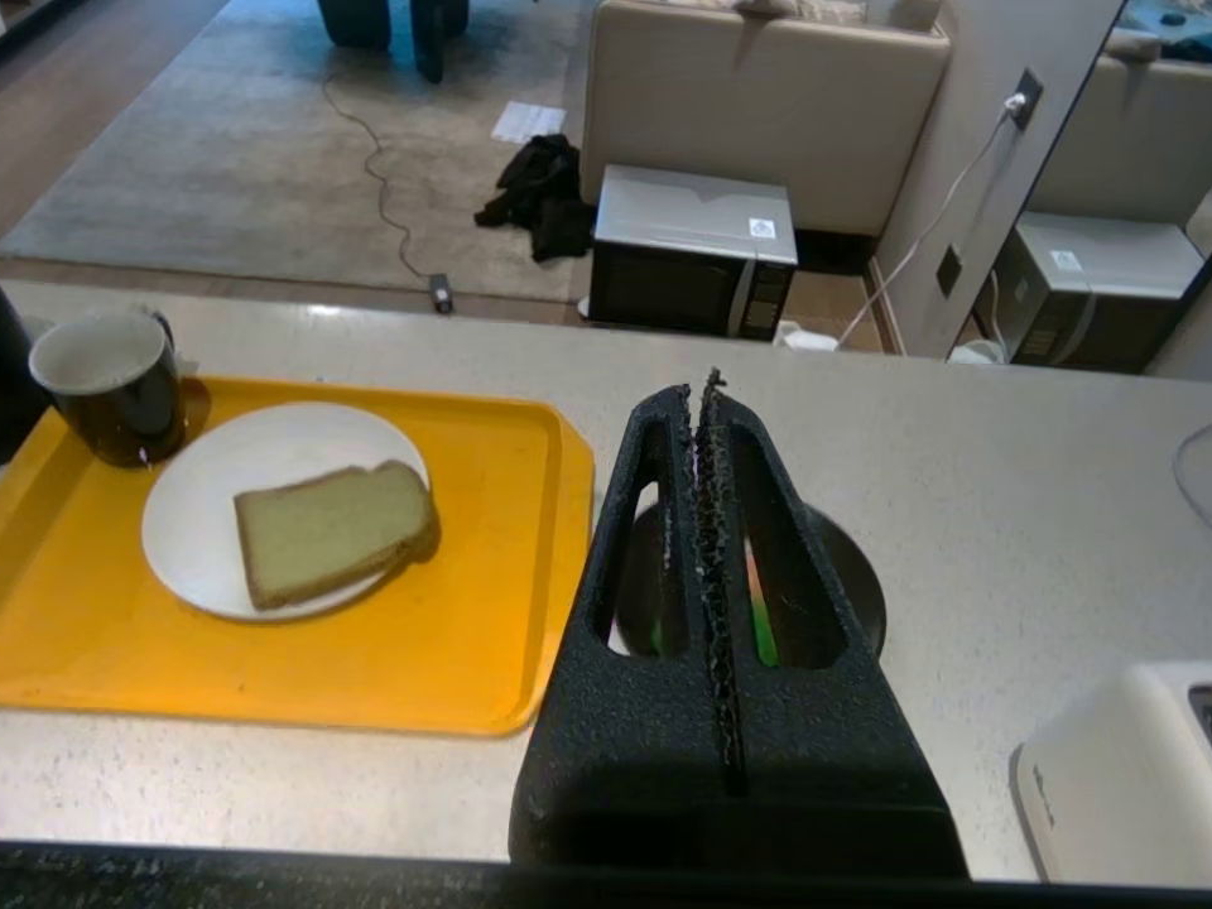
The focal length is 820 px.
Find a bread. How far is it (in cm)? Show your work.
Position in the image: (332, 528)
Edge pixels: (242, 554), (432, 509)
Size in pixels = sqrt((432 - 242)^2 + (554 - 509)^2) = 195 px
True size ≈ 13.2 cm
Depth = focal length * true size / size in pixels = 820 * 13.2 / 195 = 55.5 cm
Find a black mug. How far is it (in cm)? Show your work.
Position in the image: (101, 361)
Edge pixels: (93, 314), (123, 466)
Size in pixels = sqrt((123 - 93)^2 + (466 - 314)^2) = 155 px
True size ≈ 11.7 cm
Depth = focal length * true size / size in pixels = 820 * 11.7 / 155 = 61.9 cm
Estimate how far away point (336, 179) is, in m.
2.446
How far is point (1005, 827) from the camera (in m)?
0.514
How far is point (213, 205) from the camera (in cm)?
231.1
